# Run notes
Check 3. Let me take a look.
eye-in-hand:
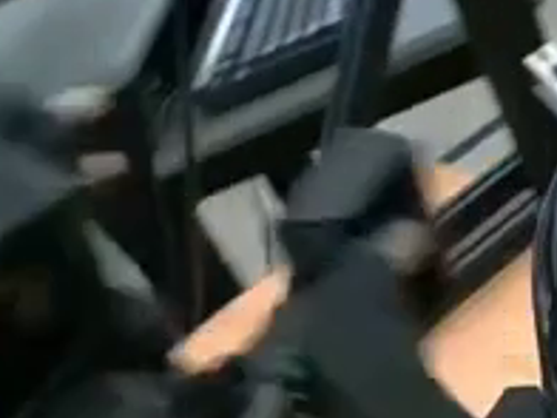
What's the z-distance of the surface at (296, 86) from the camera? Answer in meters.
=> ~0.772 metres
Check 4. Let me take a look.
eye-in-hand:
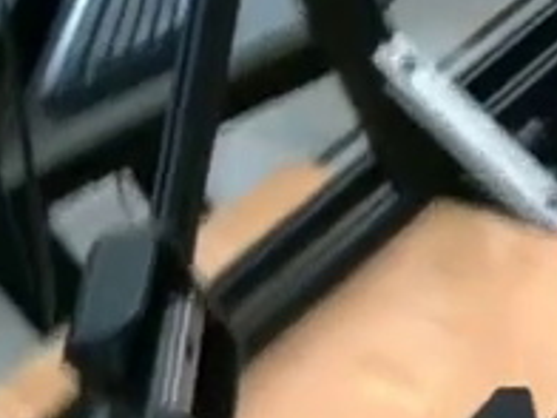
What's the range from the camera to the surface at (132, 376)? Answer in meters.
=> ~0.209 metres
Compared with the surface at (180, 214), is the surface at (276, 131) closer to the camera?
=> nope
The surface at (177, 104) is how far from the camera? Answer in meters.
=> ~0.512 metres
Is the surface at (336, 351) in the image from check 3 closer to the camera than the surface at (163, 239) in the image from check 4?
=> yep
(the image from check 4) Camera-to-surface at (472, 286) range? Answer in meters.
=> ~0.495 metres
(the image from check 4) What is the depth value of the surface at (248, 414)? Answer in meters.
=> ~0.500 metres
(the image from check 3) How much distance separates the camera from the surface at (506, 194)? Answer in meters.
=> ~0.592 metres
